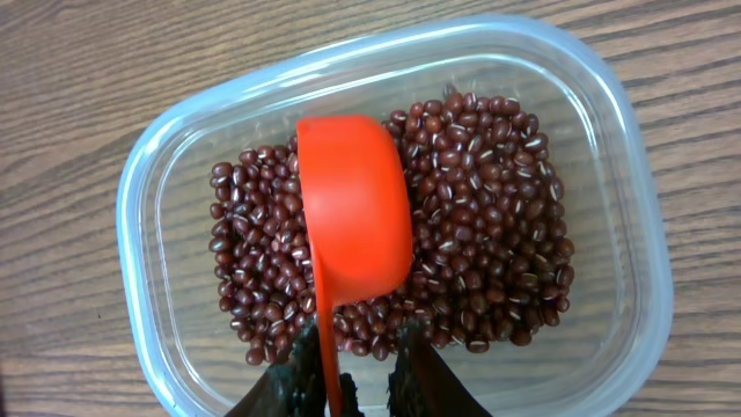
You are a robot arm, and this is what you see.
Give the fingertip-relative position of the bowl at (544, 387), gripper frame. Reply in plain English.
Travel 7.8 cm right, 7.0 cm down and 4.5 cm forward.
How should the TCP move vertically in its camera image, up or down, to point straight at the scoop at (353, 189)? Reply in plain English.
Shift up.
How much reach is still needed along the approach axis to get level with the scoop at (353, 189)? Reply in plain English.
2.2 cm forward.
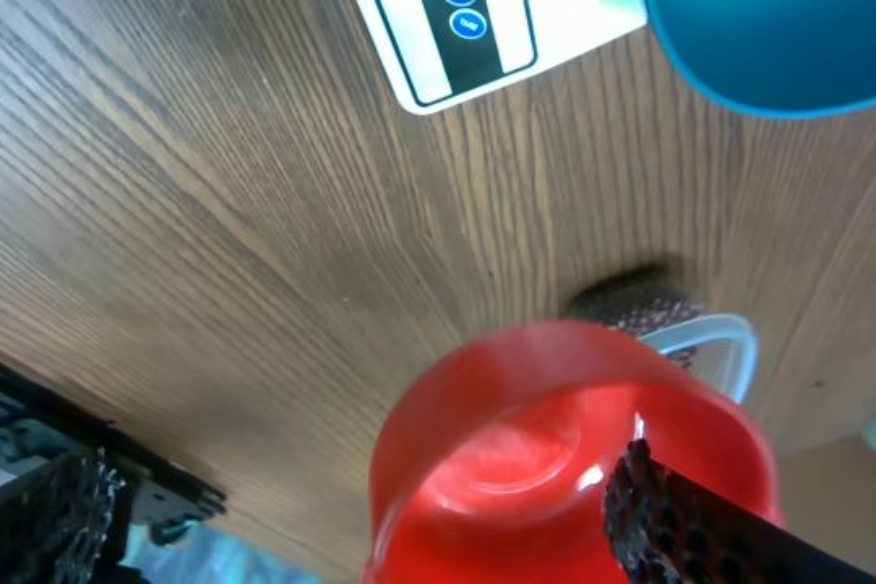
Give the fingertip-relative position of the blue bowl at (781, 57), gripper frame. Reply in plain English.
Travel 14.3 cm right, 6.6 cm up and 12.6 cm forward.
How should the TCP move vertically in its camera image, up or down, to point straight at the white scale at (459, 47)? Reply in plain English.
Shift up.
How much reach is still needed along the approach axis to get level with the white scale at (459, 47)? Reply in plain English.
17.5 cm forward.
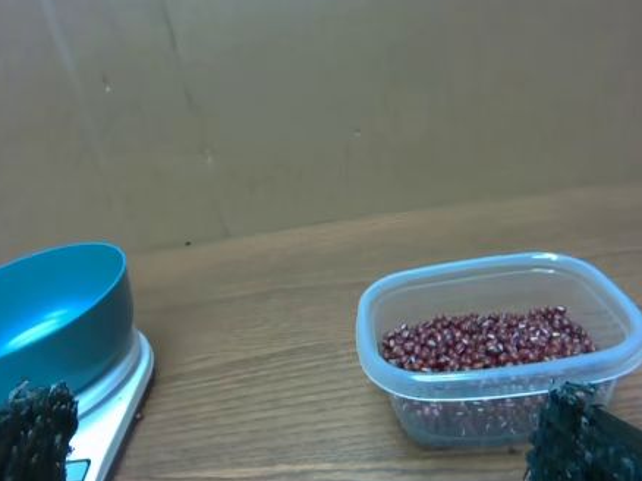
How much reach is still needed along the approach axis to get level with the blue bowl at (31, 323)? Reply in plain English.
28.4 cm forward.
